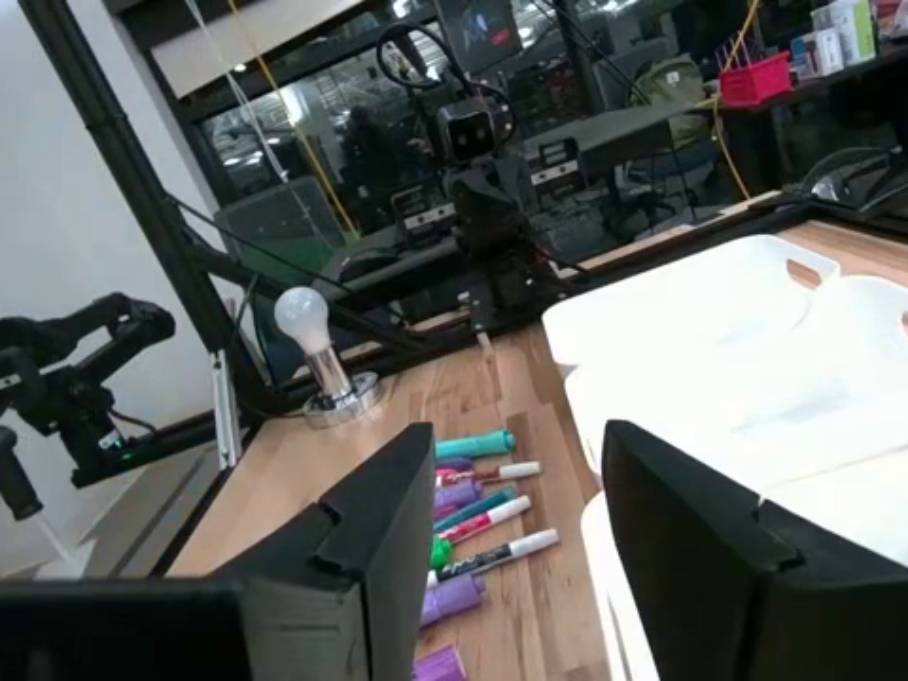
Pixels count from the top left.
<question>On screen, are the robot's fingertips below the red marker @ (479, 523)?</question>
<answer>no</answer>
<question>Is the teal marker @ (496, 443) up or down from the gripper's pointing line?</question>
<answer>down</answer>
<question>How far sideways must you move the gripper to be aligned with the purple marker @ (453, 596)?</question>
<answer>2.0 centimeters left</answer>
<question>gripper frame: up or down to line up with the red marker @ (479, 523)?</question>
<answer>down</answer>
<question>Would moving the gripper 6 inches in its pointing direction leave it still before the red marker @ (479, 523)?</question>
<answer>yes</answer>
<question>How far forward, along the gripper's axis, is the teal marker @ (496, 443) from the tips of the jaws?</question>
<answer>34.0 centimeters</answer>
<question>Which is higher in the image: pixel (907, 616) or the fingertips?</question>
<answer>the fingertips</answer>
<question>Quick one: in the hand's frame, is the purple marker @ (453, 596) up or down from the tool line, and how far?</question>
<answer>20.4 centimeters down</answer>
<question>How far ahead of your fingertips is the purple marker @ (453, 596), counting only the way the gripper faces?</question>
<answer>18.0 centimeters</answer>
